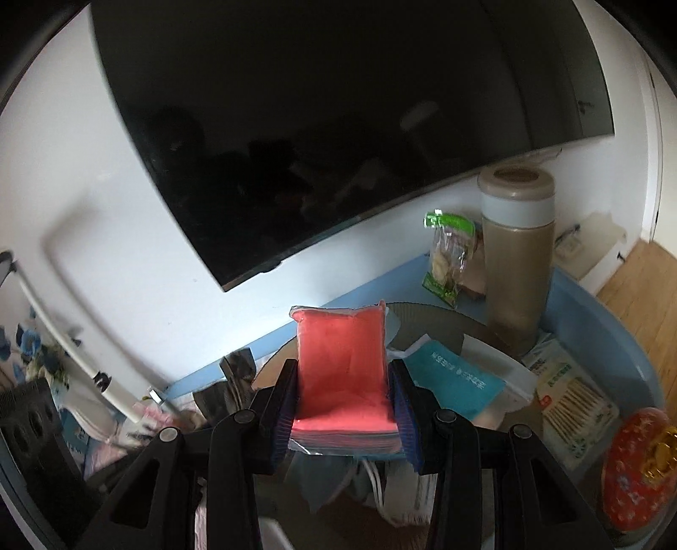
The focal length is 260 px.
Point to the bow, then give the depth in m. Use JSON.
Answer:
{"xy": [237, 379], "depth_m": 0.159}

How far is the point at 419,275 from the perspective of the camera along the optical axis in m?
0.431

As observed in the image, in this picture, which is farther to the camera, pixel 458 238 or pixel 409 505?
pixel 458 238

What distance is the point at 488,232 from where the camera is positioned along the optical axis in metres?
0.198

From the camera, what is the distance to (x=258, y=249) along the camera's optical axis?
27.3cm

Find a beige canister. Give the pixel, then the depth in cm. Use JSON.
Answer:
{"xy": [516, 254], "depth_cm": 18.5}

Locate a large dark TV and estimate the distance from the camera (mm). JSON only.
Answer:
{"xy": [339, 127], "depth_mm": 223}

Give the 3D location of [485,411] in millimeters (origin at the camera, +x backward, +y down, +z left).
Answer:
(-191, 100, -126)

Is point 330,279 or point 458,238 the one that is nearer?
point 458,238

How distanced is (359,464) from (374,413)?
122 millimetres

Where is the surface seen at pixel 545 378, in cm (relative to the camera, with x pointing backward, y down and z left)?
(-21.6, 9.0, -22.7)

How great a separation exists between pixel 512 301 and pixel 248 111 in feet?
1.034

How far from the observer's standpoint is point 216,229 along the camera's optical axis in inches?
9.72

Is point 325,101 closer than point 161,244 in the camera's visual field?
Yes

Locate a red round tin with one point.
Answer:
[639, 470]

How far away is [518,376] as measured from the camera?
0.571ft

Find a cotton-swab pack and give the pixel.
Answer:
[571,406]

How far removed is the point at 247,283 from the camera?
0.399 meters

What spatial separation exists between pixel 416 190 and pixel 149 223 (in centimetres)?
37.1

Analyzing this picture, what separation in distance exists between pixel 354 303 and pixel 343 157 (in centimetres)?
24.8

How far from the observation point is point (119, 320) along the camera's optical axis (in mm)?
354

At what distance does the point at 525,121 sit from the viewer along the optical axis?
0.819ft

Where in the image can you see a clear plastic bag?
(343, 372)
